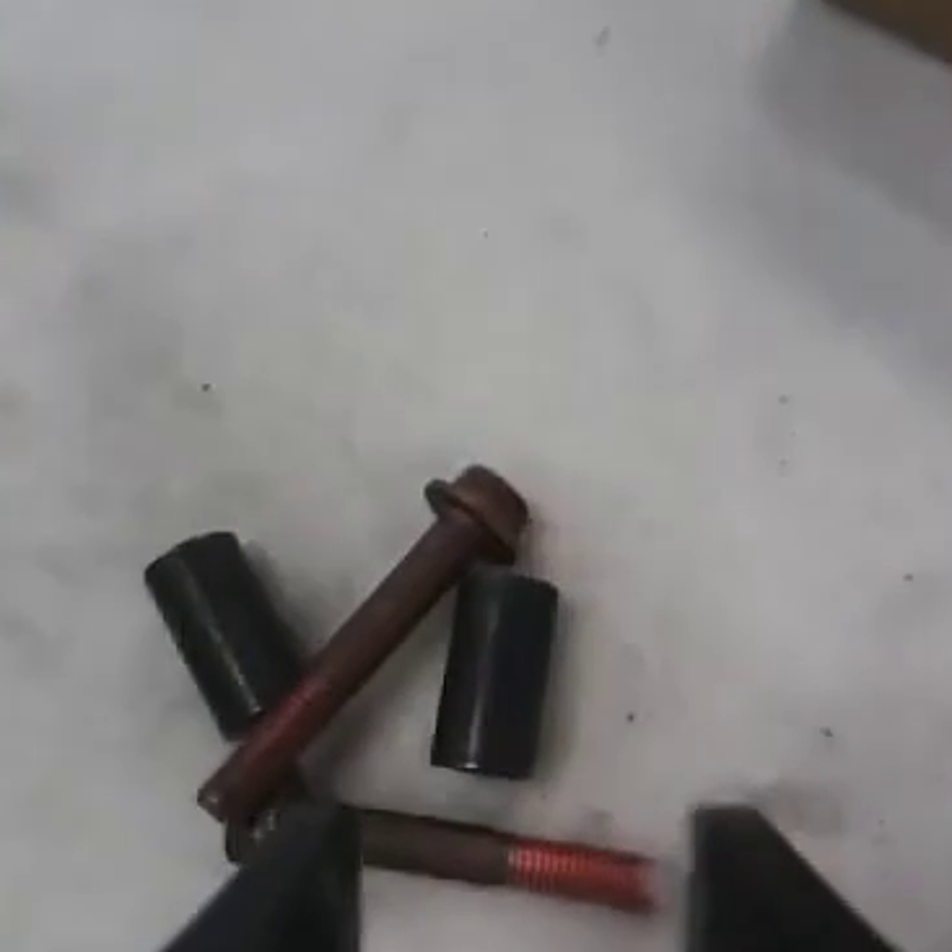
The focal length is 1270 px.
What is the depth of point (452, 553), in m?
0.223
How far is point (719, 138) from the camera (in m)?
0.252
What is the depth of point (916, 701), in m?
0.221
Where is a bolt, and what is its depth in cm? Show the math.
Pixel: (481, 522)
Edge pixels: (198, 795), (508, 485)
Span in the image = √((508 − 198)² + (795 − 485)²) = 438 px
Physical span ≈ 7.4 cm
Depth = focal length × physical span ÷ span in the image = 1270 × 7.4 ÷ 438 = 21.5 cm
